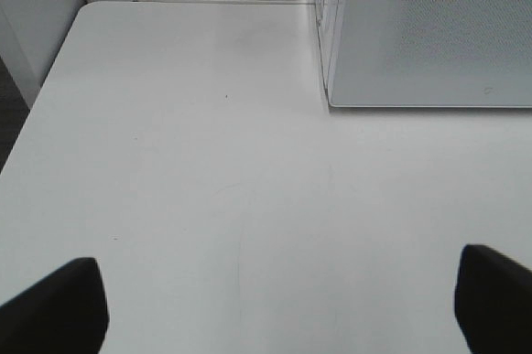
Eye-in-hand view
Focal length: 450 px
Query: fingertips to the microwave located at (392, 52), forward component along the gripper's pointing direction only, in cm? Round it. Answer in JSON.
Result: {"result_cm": 39}
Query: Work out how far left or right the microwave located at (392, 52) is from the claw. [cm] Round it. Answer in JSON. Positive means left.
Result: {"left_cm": -12}
